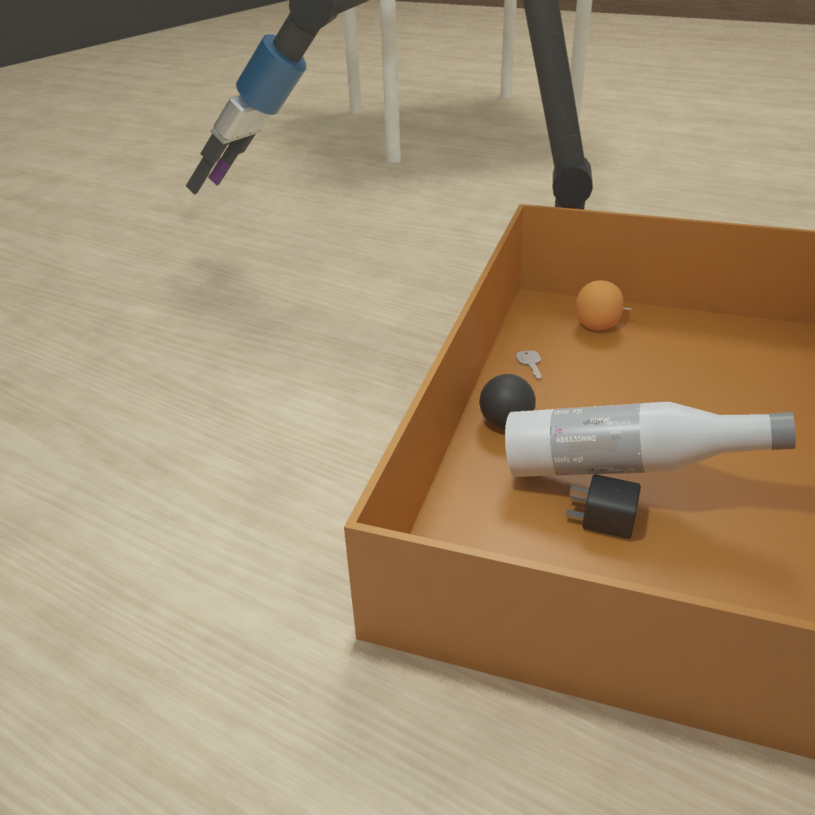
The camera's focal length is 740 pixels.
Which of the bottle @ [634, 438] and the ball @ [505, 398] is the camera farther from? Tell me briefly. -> the ball
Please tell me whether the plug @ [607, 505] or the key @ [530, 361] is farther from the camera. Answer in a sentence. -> It would be the key.
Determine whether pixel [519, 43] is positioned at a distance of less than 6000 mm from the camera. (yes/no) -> yes
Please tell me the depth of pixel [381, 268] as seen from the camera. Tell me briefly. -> About 1087 mm from the camera.
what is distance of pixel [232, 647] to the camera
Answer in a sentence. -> I'd say 564 mm.
